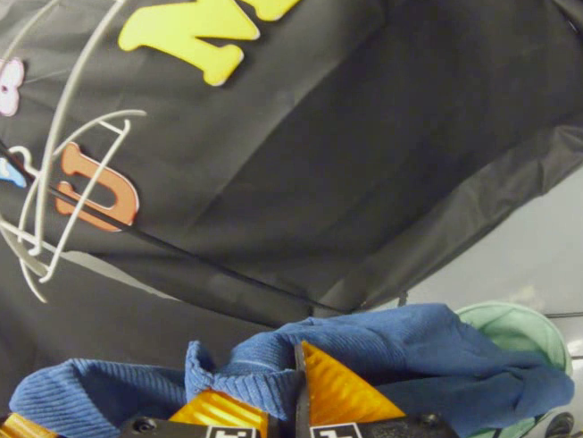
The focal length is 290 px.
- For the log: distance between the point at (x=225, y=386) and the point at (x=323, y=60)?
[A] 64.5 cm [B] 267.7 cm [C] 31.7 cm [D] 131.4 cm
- [A] 64.5 cm
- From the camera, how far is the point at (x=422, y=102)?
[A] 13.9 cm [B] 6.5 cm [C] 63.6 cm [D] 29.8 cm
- [C] 63.6 cm
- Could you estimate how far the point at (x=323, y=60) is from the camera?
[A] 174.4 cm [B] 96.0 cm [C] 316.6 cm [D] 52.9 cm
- [D] 52.9 cm
